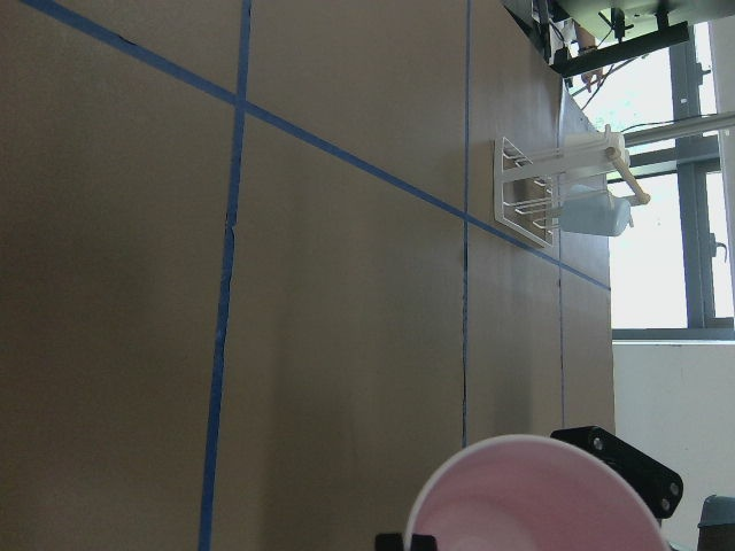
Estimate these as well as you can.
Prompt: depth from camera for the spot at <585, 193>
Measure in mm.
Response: Somewhere near 788 mm.

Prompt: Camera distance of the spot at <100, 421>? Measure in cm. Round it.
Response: Somewhere near 32 cm.

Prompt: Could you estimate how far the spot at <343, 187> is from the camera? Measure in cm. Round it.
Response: About 53 cm.

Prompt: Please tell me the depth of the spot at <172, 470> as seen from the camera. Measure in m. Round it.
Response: I'd say 0.36 m.

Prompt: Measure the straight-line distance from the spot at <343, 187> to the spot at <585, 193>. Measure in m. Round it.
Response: roughly 0.43 m

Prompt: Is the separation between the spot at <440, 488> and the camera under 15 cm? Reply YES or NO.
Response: NO

